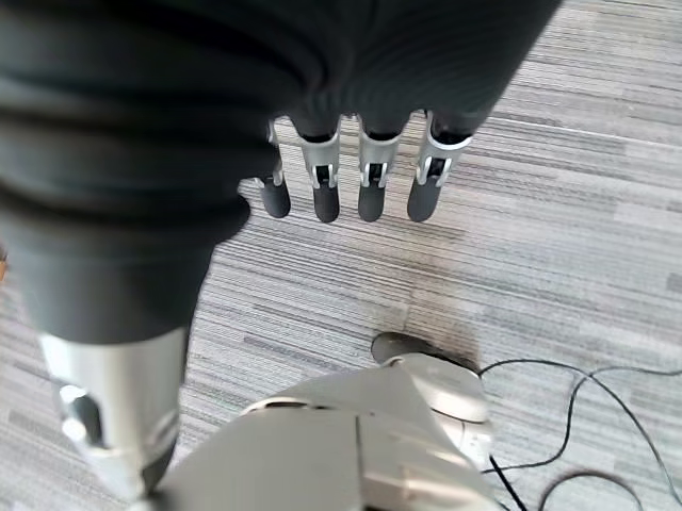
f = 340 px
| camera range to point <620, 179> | 52.5 cm |
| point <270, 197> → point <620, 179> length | 61.1 cm |
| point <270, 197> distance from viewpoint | 17.8 cm |
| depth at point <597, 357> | 52.9 cm |
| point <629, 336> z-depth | 52.1 cm |
